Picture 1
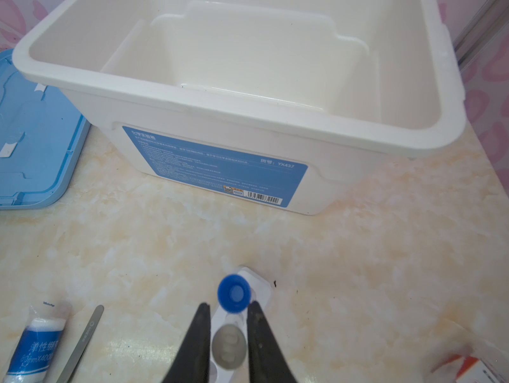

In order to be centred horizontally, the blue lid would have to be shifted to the right.
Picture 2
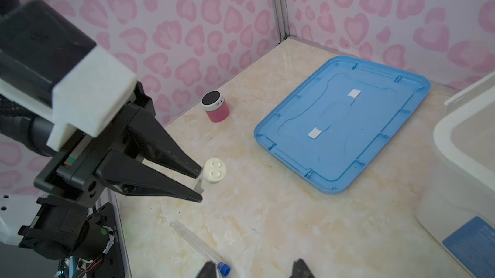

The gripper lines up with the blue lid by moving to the right.
